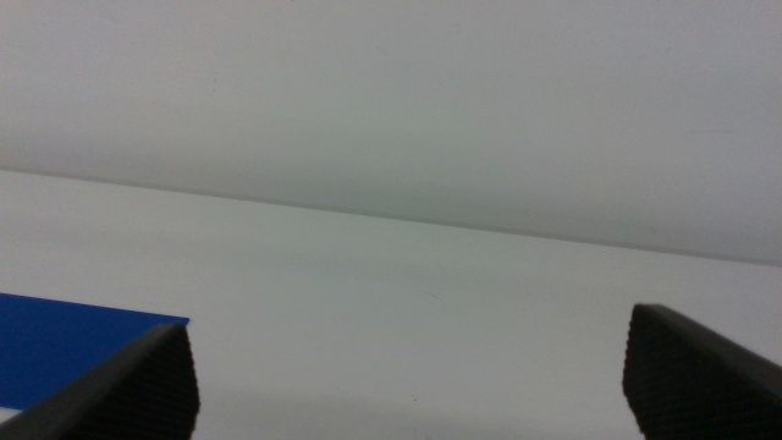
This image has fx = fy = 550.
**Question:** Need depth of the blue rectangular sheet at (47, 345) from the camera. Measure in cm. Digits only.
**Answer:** 38.7

